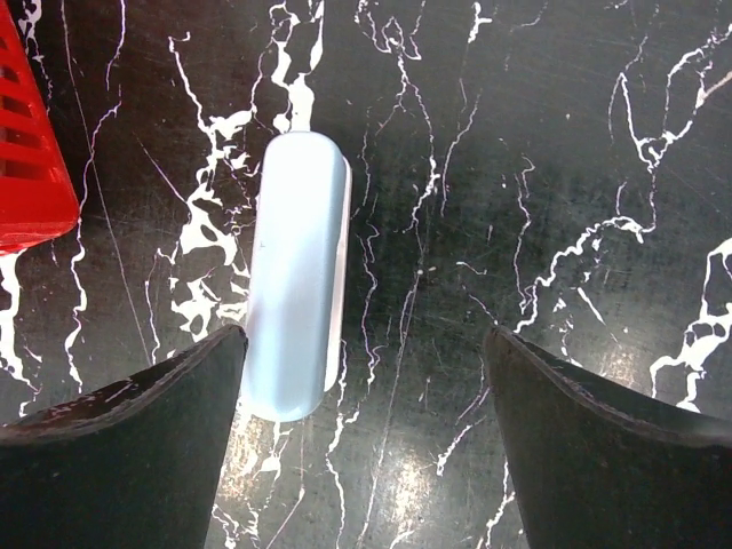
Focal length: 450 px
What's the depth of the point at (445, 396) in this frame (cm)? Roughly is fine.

Approximately 20 centimetres.

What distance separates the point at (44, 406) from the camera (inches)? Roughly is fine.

It's roughly 9 inches from the lens.

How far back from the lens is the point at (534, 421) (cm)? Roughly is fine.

11 centimetres from the camera.

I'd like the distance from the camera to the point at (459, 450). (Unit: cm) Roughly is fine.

It's roughly 20 centimetres from the lens.

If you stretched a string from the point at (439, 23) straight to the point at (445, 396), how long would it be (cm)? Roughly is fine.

My estimate is 16 centimetres.

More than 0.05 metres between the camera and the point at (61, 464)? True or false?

true

